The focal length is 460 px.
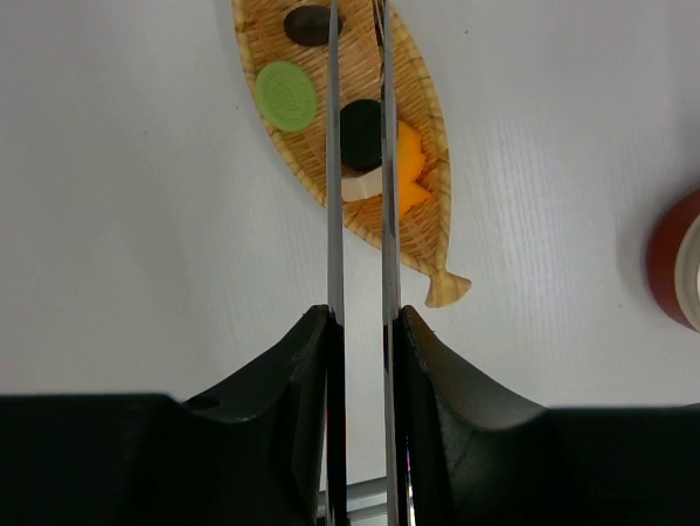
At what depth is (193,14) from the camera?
0.30 m

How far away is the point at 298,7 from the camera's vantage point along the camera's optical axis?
0.29 metres

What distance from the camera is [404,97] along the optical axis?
29.9 centimetres

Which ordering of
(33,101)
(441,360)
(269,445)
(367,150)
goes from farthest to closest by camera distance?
(33,101)
(367,150)
(441,360)
(269,445)

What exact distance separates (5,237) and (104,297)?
0.08 meters

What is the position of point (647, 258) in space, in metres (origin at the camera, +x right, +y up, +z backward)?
(0.229, 0.003, -0.342)

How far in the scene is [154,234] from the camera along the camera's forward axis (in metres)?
0.33

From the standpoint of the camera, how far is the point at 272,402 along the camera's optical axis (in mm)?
74

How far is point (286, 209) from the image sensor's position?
13.01 inches

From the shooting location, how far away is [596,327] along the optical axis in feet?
1.16

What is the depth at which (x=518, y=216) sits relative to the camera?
0.34m

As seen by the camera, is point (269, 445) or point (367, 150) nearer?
point (269, 445)

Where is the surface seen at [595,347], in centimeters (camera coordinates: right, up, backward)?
(19.5, -6.7, -35.7)

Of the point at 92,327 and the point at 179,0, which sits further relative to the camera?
the point at 92,327

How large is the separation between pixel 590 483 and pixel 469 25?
34.0 cm

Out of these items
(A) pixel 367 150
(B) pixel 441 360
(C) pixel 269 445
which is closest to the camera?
(C) pixel 269 445

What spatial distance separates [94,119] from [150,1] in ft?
0.29

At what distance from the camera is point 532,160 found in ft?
1.08

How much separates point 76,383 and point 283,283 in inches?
6.99

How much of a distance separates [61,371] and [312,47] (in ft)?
0.99

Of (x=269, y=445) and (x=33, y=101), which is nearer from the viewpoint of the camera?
(x=269, y=445)

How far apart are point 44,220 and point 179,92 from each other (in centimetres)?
13.3

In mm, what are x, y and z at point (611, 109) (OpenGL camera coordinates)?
(190, 112, -324)
